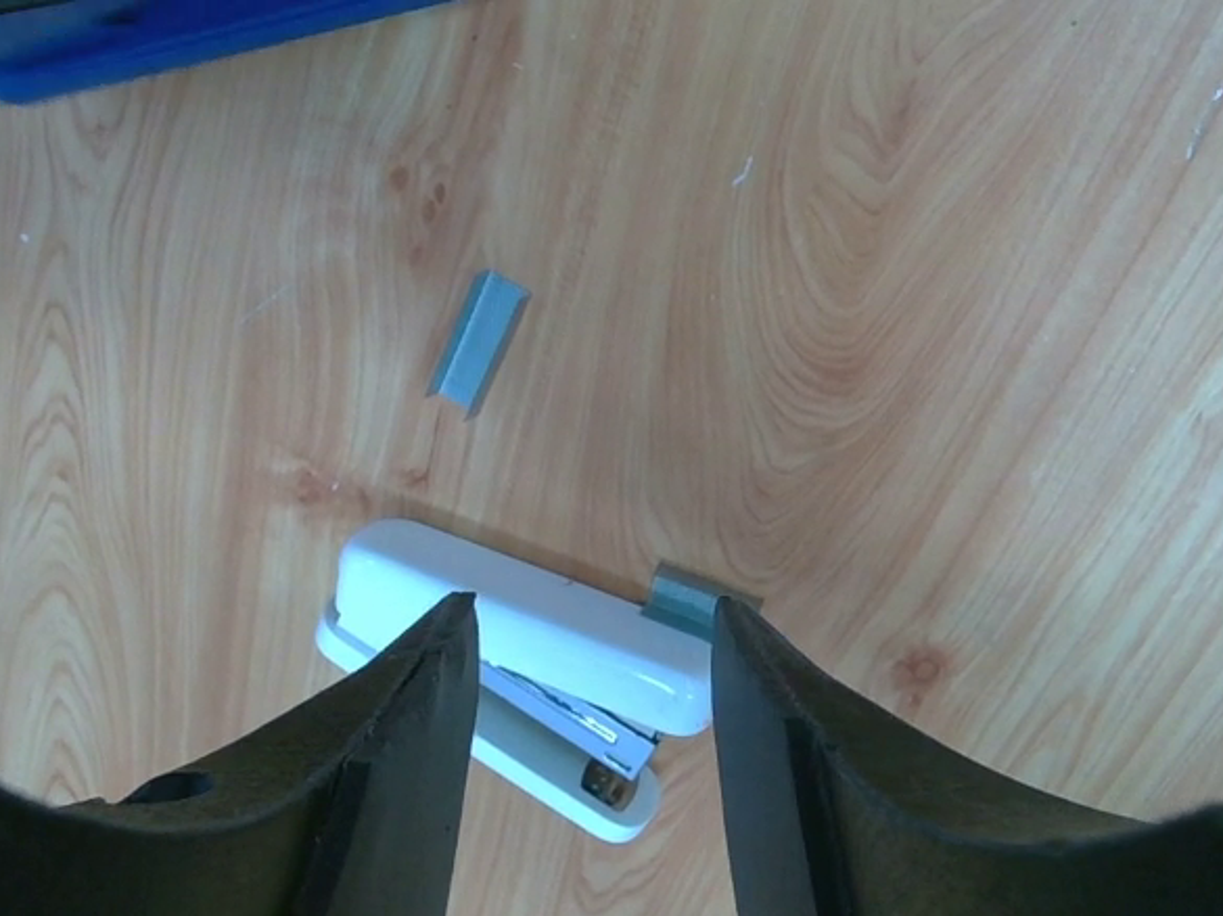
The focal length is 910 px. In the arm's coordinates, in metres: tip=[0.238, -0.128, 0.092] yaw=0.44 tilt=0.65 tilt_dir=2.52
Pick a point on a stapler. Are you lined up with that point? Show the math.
Stapler: at (594, 668)
Going straight down, the gripper lands at: (711, 478)
Error right in the picture ~ -0.019 m
Error up in the picture ~ -0.043 m
Picture right, in the arm's axes = (cos(yaw), sin(yaw)) = (cos(0.44), sin(0.44)) = (0.905, 0.426)
Picture up, in the arm's axes = (-sin(yaw), cos(yaw)) = (-0.426, 0.905)
Move = error right * picture right + error up * picture up = -0.019 * (0.905, 0.426) + (-0.043) * (-0.426, 0.905) = (0.001, -0.047) m
Goal = tip + move = (0.238, -0.128) + (0.001, -0.047) = (0.239, -0.175) m
Distance to move = sqrt(0.001**2 + (-0.047)**2) = 0.047 m
Lined up (within 0.02 m)? 0.047 >= 0.02, so no
